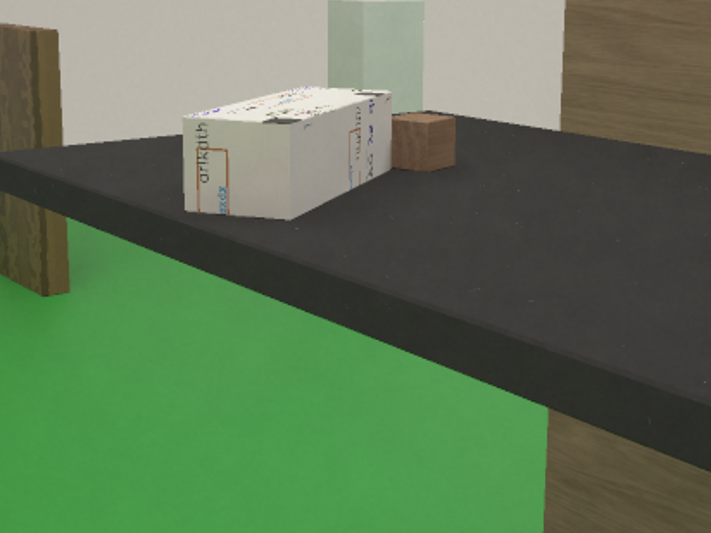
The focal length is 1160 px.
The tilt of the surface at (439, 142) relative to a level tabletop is 90 degrees.
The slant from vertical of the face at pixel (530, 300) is 90 degrees.
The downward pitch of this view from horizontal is 15 degrees.
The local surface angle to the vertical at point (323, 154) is 0 degrees.
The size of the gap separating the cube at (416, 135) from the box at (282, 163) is 7 mm.
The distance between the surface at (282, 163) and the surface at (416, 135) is 205 mm.
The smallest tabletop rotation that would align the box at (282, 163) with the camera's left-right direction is 69 degrees.
